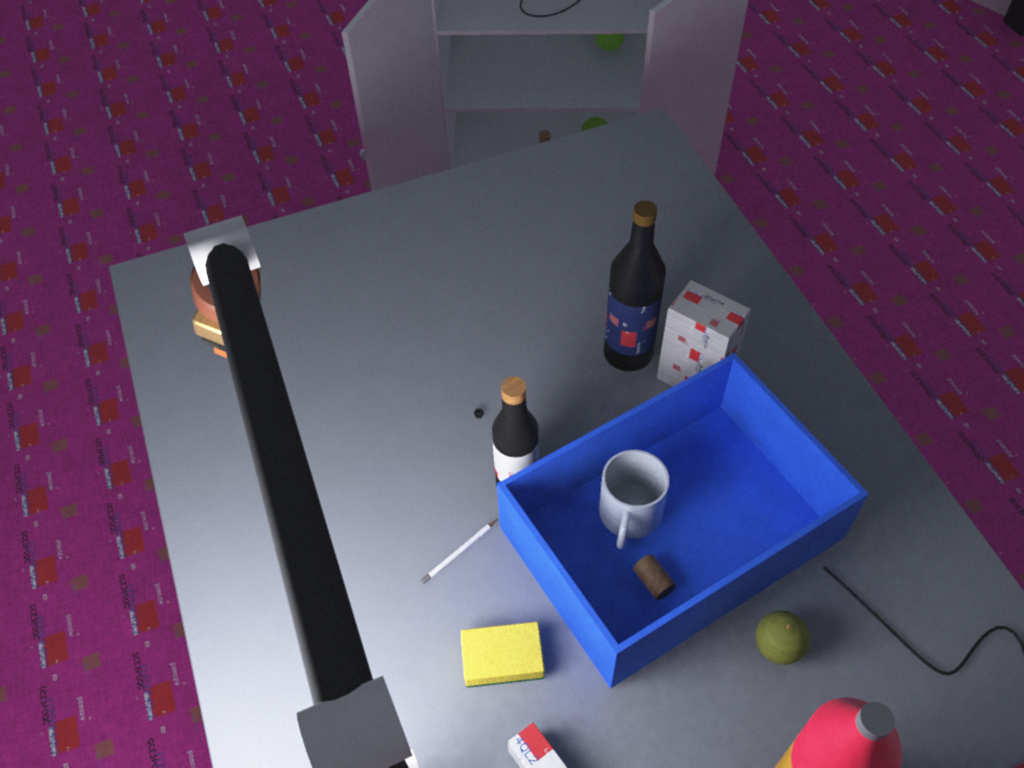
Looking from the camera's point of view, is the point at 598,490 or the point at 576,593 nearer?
the point at 576,593

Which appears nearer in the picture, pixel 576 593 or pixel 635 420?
pixel 576 593

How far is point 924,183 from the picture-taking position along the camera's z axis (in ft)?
9.112

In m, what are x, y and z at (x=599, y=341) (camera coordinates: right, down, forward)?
(0.134, -0.065, 1.522)

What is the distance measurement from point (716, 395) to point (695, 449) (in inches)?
3.24

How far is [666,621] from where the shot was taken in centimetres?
113.4

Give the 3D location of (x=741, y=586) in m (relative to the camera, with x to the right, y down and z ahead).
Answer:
(0.279, 0.246, 1.205)

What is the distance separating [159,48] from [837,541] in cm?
279.5

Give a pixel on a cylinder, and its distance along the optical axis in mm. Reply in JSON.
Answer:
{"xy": [654, 577], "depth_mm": 1258}

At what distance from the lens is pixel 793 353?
1.500 meters

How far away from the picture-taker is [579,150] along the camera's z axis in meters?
1.772

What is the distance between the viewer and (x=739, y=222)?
1660mm

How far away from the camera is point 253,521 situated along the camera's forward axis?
4.450 feet

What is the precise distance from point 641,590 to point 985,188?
6.703ft

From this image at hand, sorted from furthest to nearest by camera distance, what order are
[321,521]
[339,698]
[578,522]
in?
[578,522] → [321,521] → [339,698]

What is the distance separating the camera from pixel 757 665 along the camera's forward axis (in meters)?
1.224

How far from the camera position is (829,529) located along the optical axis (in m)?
1.243

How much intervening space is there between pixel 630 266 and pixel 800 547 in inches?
16.61
